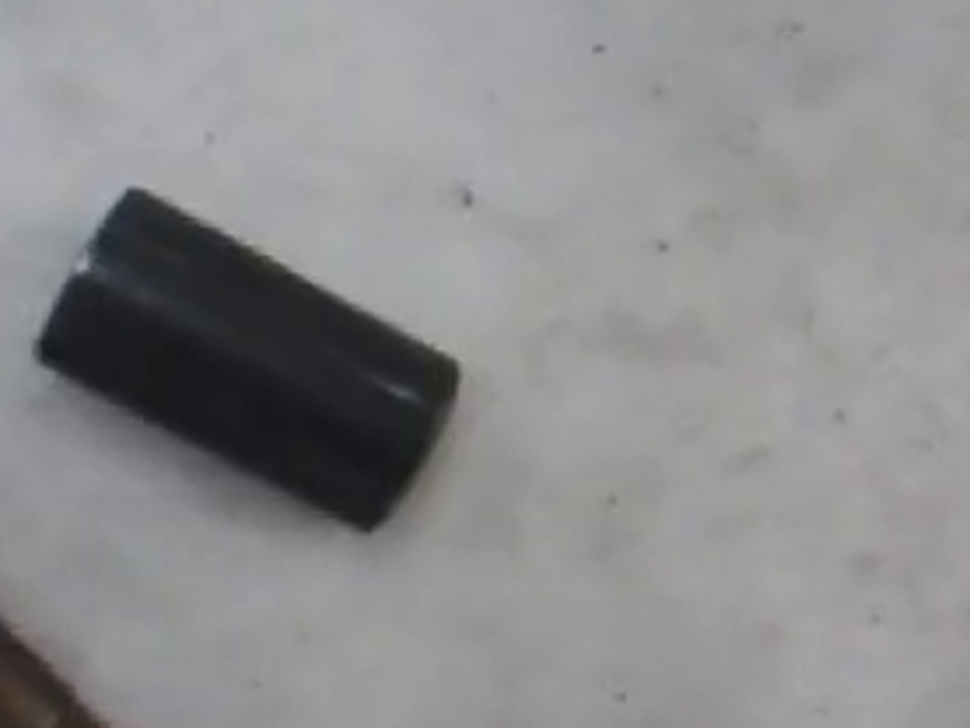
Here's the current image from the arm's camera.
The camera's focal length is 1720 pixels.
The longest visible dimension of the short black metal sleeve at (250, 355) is 3 cm.
